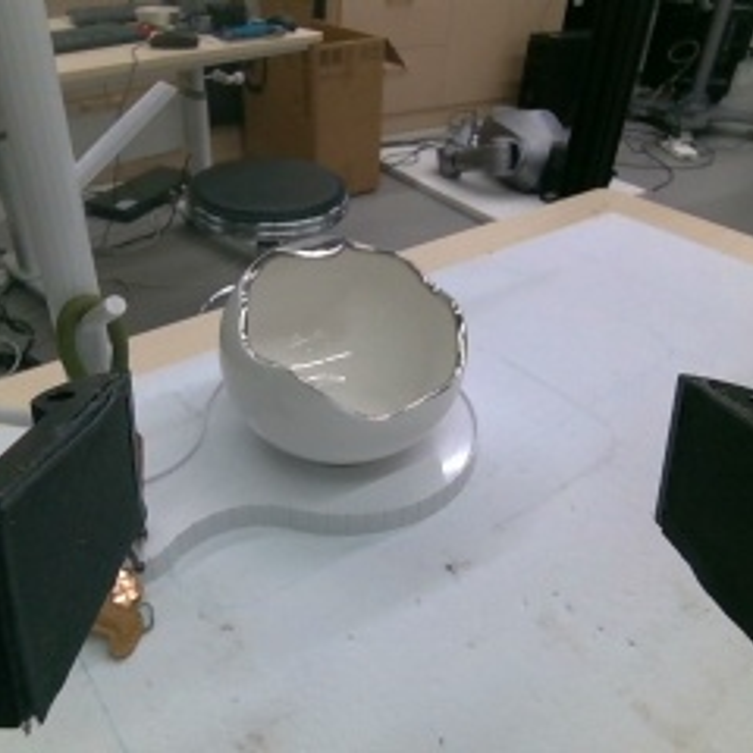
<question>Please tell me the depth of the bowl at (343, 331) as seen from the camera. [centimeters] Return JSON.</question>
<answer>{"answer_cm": 41.7}</answer>
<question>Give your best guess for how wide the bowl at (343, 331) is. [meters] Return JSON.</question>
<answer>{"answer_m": 0.130}</answer>
